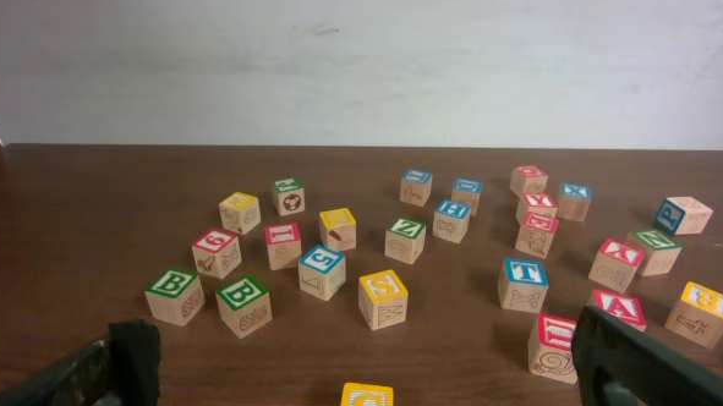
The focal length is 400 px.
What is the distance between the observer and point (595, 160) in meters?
0.594

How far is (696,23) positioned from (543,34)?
0.204 metres

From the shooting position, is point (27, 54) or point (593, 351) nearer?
point (593, 351)

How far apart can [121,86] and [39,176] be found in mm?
165

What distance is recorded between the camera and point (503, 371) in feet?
0.930

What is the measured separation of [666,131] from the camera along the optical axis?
2.026ft

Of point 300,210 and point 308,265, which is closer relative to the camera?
point 308,265

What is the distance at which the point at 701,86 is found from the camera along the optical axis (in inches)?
22.89

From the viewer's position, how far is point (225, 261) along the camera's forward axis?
1.169 ft

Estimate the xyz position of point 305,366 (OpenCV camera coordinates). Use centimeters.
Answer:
(-4.0, 11.6, 28.3)

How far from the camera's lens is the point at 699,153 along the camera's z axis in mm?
624

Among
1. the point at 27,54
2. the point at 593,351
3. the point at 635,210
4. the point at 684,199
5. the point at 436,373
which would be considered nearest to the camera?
the point at 593,351

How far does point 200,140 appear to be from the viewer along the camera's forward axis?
611 mm

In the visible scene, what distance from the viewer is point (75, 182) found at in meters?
0.508

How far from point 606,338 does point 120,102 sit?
668mm

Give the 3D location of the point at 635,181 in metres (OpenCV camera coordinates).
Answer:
(0.369, -0.029, 0.538)

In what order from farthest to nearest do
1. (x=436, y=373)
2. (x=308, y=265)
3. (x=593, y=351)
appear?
(x=308, y=265) → (x=436, y=373) → (x=593, y=351)

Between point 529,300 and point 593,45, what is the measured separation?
415 millimetres

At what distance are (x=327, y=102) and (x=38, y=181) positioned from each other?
15.75 inches

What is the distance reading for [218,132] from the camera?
60.5 centimetres

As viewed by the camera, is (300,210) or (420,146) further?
(420,146)

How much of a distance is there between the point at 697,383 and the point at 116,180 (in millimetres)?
593

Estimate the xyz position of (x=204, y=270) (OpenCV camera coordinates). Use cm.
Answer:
(-14.2, 6.1, 35.8)
